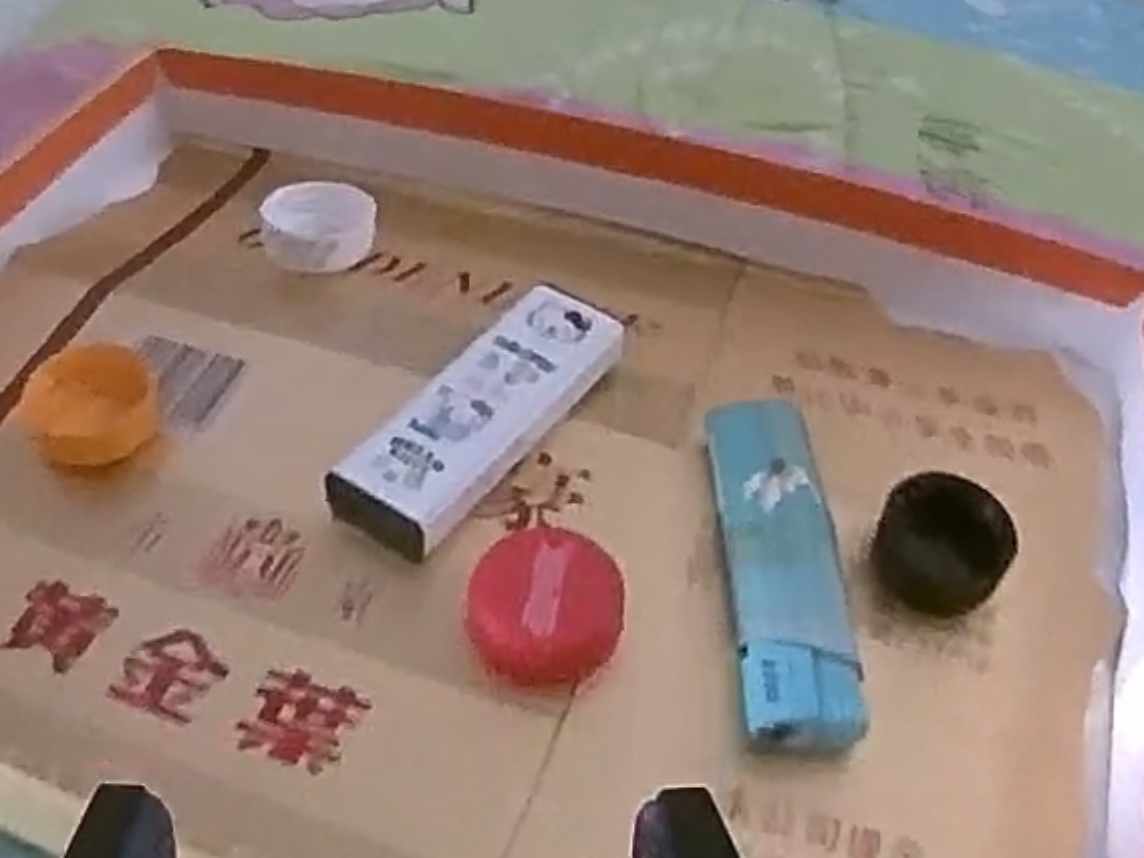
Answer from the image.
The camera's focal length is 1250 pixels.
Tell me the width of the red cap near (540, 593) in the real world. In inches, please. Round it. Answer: 1 in.
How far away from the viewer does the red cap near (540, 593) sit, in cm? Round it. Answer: 23 cm.
